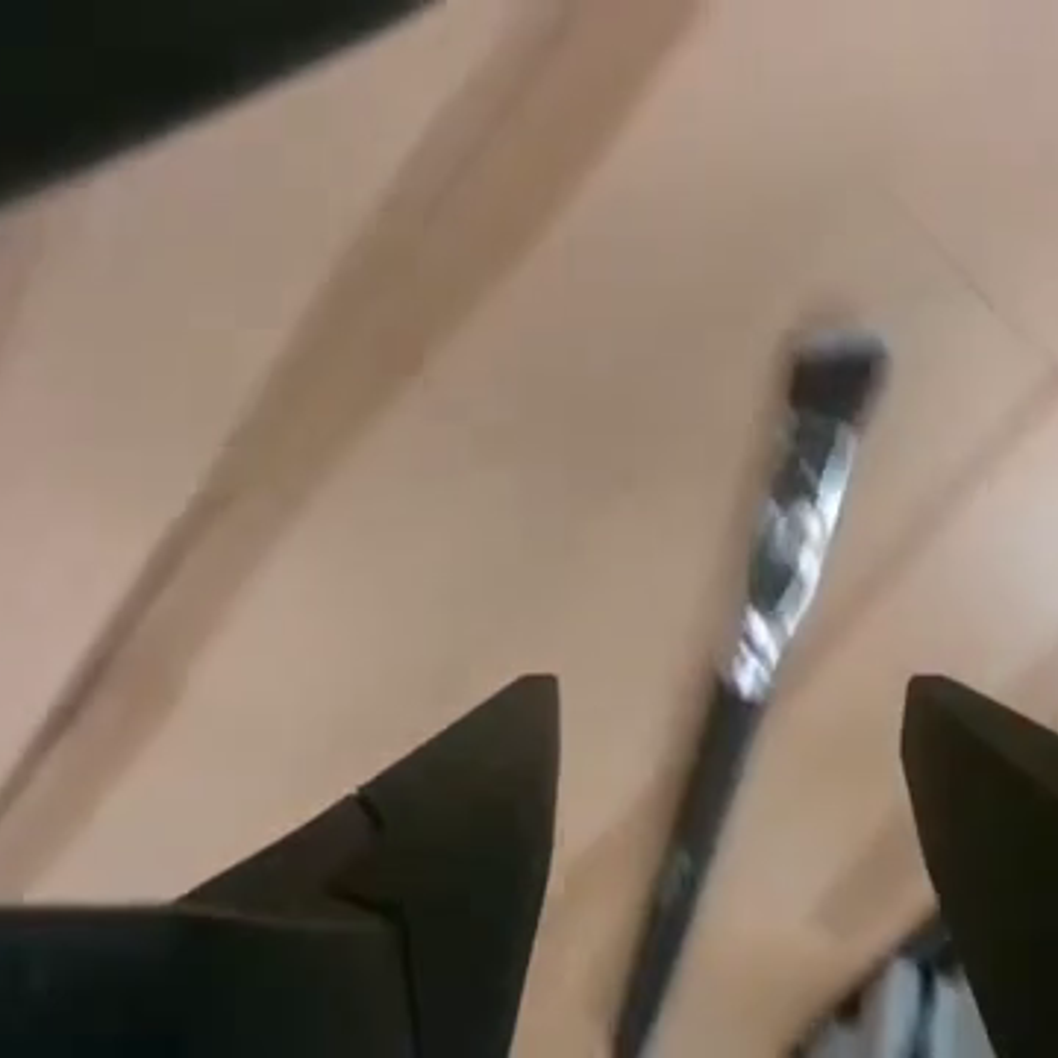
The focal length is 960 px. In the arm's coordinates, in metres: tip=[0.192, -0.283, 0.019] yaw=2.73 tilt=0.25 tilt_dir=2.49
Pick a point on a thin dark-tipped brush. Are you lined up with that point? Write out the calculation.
Thin dark-tipped brush: at (768, 574)
Spot straight below the gripper: (685, 593)
Gap right in the picture ≈ 0.012 m
Gap up in the picture ≈ 0.002 m
Picture right, in the arm's axes = (cos(yaw), sin(yaw)) = (cos(2.73), sin(2.73)) = (-0.916, 0.400)
Picture up, in the arm's axes = (-sin(yaw), cos(yaw)) = (-0.400, -0.916)
Move = gap right * picture right + gap up * picture up = 0.012 * (-0.916, 0.400) + 0.002 * (-0.400, -0.916) = (-0.012, 0.003) m
New position = tip + move = (0.192, -0.283) + (-0.012, 0.003) = (0.180, -0.280) m
Distance to move = sqrt((-0.012)^2 + 0.003^2) = 0.012 m
Lined up (within 0.02 m)? 0.012 < 0.02, so yes
